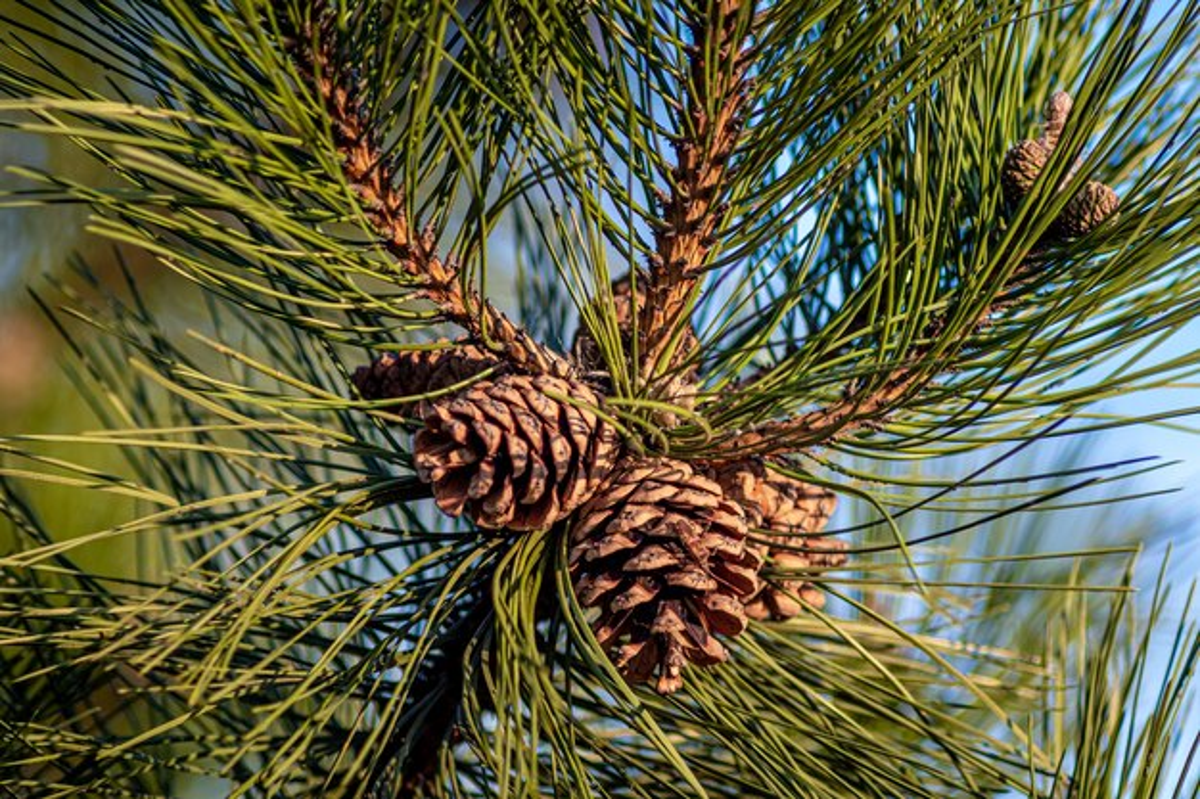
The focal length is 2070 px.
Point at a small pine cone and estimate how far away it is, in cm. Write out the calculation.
Location: (664, 570)
Endpoints: (650, 460), (675, 688)
Size in the image = √((675 − 650)² + (688 − 460)²) = 229 px
True size ≈ 6.2 cm
Distance from the camera = focal length × true size ÷ size in the image = 2070 × 6.2 ÷ 229 = 56.0 cm
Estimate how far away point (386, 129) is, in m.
0.565
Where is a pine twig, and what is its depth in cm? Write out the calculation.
Location: (867, 397)
Endpoints: (717, 458), (1036, 263)
Size in the image = √((1036 − 717)² + (458 − 263)²) = 374 px
True size ≈ 10.4 cm
Distance from the camera = focal length × true size ÷ size in the image = 2070 × 10.4 ÷ 374 = 57.6 cm
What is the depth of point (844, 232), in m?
0.677
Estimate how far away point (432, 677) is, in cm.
63.6
